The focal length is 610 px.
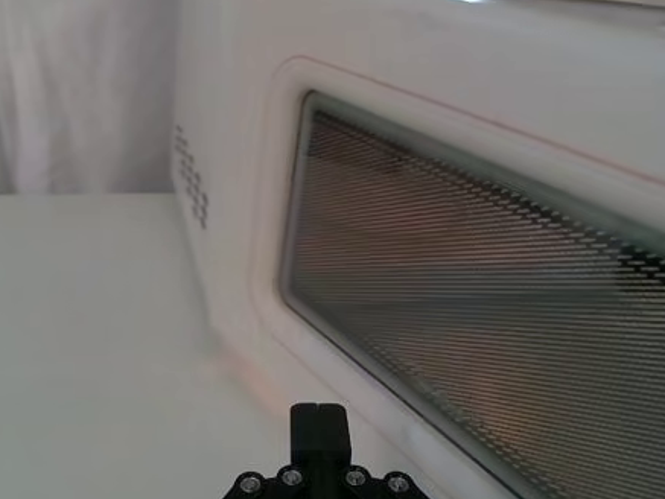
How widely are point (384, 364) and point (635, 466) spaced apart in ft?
0.38

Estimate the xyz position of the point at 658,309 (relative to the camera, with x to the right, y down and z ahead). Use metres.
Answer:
(0.106, 0.019, 0.207)

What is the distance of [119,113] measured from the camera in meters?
0.65

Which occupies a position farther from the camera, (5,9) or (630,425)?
(5,9)

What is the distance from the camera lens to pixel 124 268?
49.6cm

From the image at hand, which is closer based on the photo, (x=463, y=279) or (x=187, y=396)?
(x=463, y=279)

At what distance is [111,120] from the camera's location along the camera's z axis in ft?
2.12

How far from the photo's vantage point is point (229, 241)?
0.37 metres

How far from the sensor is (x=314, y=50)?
285mm

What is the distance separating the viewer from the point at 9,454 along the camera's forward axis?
1.026 ft

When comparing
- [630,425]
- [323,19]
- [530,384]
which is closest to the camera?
[630,425]

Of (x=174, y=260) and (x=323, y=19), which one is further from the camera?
(x=174, y=260)

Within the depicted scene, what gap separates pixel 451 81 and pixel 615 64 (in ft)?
0.20

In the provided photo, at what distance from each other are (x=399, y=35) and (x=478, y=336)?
0.425ft

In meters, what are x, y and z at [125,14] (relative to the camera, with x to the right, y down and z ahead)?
(-0.217, -0.246, 0.601)

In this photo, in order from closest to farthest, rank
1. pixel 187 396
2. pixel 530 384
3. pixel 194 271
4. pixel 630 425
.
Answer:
pixel 630 425, pixel 530 384, pixel 187 396, pixel 194 271

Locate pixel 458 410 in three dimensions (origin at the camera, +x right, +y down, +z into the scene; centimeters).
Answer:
(5.5, 7.1, 27.8)

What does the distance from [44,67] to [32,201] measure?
0.14 metres

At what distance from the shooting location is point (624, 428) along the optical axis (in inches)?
8.85

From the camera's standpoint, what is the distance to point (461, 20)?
0.733 feet

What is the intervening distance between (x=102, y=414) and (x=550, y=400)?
245mm

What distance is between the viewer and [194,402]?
371 millimetres

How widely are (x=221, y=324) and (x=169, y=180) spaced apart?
344mm
